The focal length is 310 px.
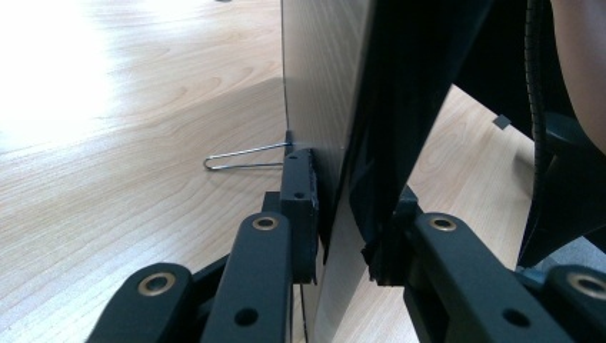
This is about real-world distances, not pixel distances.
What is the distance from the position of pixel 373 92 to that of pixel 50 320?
0.663 ft

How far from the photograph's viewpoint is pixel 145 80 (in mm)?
294

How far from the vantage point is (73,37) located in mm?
298

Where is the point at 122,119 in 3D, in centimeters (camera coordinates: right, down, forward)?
(-15.1, -4.4, 25.7)

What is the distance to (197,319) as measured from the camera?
0.062 metres

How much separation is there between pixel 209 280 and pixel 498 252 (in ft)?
1.069

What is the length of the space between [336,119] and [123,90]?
270 millimetres

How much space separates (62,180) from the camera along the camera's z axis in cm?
20.8

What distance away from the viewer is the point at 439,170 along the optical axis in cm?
36.0

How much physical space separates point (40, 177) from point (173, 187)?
0.083 m

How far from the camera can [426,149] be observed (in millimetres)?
379

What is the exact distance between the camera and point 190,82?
314mm

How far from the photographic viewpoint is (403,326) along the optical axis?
0.227 metres

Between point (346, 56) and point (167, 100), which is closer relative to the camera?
point (346, 56)

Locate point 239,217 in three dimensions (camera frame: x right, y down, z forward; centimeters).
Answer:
(-4.9, 3.5, 23.6)

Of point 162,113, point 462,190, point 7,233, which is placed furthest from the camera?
point 462,190

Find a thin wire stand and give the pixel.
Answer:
(243,155)

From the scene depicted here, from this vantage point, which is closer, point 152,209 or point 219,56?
point 152,209
